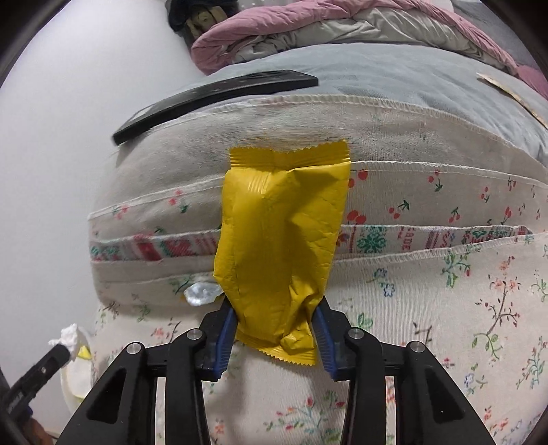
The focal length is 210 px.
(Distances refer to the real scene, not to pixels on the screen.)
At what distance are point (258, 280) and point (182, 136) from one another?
9.4 centimetres

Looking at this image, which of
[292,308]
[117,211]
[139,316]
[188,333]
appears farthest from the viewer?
[139,316]

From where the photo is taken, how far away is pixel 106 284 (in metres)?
0.156

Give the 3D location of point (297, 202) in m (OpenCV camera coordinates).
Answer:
(0.009, -0.015, 0.084)

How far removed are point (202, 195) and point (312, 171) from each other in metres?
0.062

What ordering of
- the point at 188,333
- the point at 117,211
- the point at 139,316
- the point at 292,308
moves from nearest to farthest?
the point at 188,333 → the point at 292,308 → the point at 117,211 → the point at 139,316

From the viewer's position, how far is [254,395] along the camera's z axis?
0.116 m

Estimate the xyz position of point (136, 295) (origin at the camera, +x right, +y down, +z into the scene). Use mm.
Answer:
(-125, 49, 157)

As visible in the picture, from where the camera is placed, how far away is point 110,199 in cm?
12.2

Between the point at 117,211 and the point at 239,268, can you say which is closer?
the point at 239,268

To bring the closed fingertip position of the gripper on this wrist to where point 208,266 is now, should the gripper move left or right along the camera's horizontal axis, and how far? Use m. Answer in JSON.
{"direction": "left", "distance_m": 0.045}

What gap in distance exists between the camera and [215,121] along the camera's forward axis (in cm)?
10.1

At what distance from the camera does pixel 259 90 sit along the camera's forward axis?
0.373 feet

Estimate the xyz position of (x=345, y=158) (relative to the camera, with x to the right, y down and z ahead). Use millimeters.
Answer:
(29, -34, 79)

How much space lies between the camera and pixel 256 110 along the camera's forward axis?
95mm

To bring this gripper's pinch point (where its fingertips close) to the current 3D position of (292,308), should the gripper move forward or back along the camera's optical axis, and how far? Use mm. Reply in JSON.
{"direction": "back", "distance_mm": 29}

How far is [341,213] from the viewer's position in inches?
3.30

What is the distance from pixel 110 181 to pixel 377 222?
0.631ft

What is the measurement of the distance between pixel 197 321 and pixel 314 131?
162 millimetres

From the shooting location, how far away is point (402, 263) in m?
0.117

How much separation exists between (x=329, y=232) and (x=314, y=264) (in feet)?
0.052

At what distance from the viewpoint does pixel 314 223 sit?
85mm

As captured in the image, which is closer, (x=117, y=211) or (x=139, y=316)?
(x=117, y=211)

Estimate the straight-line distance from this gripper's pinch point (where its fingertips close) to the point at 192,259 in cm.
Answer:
6.0

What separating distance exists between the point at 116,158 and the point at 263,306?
159mm

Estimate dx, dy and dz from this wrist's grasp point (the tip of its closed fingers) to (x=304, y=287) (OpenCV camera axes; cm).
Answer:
(1.3, -1.5, -3.3)

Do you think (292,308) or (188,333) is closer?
(188,333)
